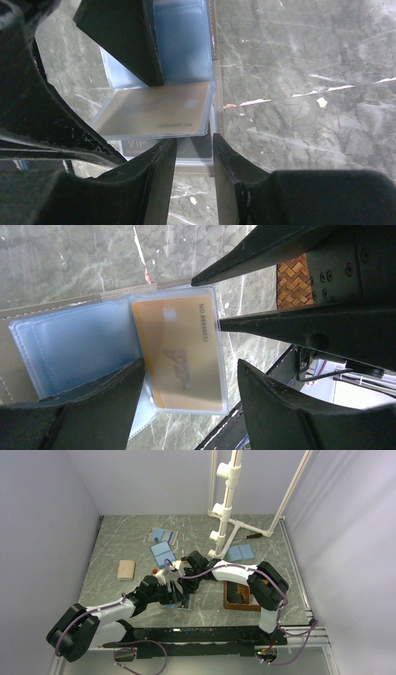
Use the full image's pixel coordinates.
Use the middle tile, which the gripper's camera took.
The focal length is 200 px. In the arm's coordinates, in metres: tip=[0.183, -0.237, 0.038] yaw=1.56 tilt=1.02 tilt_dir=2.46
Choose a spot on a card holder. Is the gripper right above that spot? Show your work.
Card holder: pixel (79, 342)
Spot straight below the gripper: (189, 362)
Error right in the image: about -0.065 m
Error up in the image: about 0.019 m
Image right, in the arm's axes = (cos(yaw), sin(yaw)) = (cos(1.56), sin(1.56)) = (0.011, 1.000)
Image up, in the arm's axes = (-sin(yaw), cos(yaw)) = (-1.000, 0.011)
Move = error right * image right + error up * image up = -0.065 * (0.011, 1.000) + 0.019 * (-1.000, 0.011) = (-0.020, -0.065) m
Target = tip + move = (0.183, -0.237) + (-0.020, -0.065) = (0.163, -0.302) m
Distance to move = sqrt((-0.020)^2 + (-0.065)^2) = 0.068 m
Lined up (within 0.02 m)? 0.068 >= 0.02, so no
